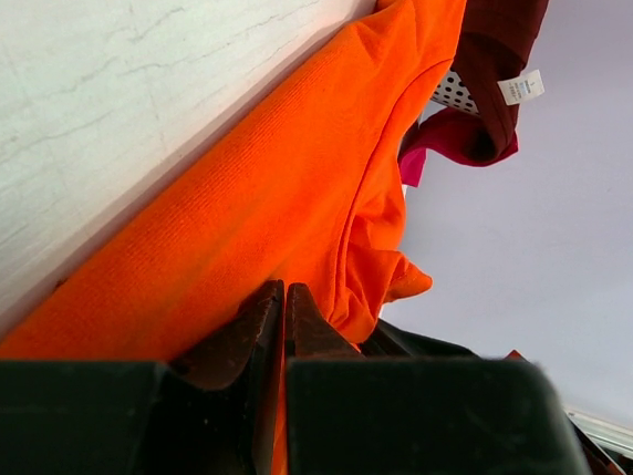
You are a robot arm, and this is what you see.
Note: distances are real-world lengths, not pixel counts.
Straight-line distance, the spot at [475, 30] to the spot at [405, 159]: fourteen centimetres.
The real-world distance between the spot at [313, 16] and the spot at [382, 18] is approximately five centimetres.
Between the spot at [325, 380] and the spot at [313, 16], the more distant from the lens is the spot at [313, 16].
From the spot at [325, 380] to the spot at [245, 153] it is seven centimetres.
Seen from the camera, the spot at [245, 153] lies at a depth of ten centimetres.
Relative to the camera, the spot at [343, 237] sits at a depth of eighteen centimetres.
